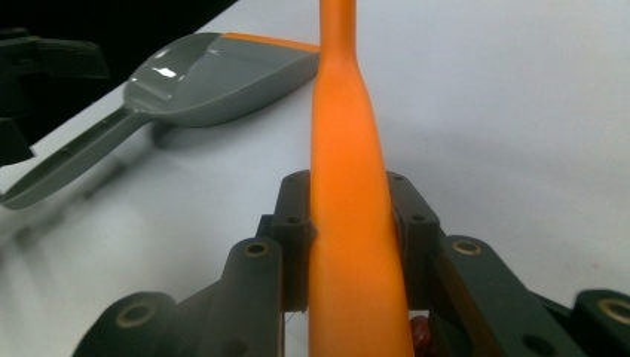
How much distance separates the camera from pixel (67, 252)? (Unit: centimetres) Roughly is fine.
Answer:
About 22 cm
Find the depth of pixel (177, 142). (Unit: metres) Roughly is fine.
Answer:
About 0.26 m
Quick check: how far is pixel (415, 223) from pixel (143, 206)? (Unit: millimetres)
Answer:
About 209 mm
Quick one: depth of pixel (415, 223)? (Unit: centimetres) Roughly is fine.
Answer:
About 7 cm
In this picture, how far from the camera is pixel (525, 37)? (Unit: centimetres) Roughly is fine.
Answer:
About 21 cm
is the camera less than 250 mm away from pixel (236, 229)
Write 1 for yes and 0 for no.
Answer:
1
